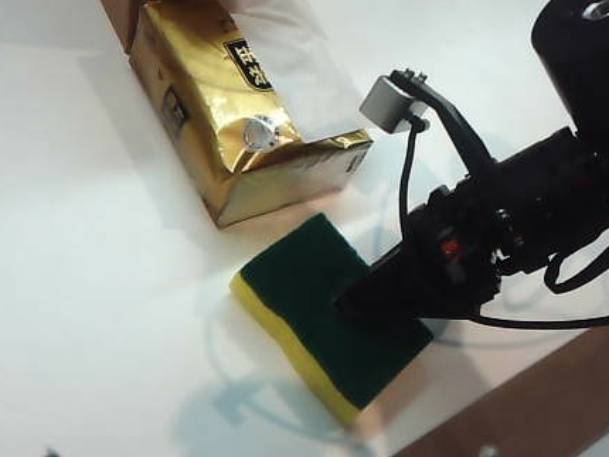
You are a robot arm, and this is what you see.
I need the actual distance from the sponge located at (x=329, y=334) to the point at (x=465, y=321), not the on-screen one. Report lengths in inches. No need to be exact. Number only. 4
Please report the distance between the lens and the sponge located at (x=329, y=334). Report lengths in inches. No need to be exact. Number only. 14
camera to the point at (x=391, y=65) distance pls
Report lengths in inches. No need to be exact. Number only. 20
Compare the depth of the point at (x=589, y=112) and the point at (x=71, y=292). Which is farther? point at (x=71, y=292)
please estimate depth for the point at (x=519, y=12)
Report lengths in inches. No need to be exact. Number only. 24
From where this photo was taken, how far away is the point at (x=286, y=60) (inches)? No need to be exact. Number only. 16
